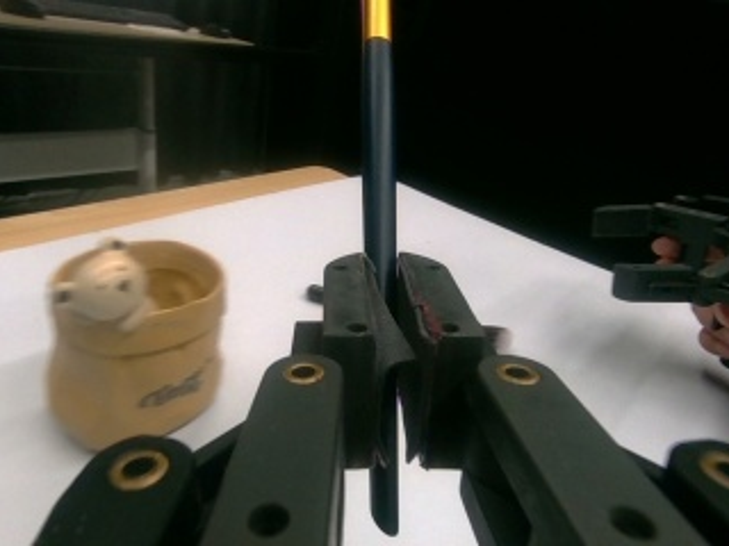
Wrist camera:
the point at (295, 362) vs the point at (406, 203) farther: point at (406, 203)
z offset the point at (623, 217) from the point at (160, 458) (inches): 13.1
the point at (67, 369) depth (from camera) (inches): 8.2
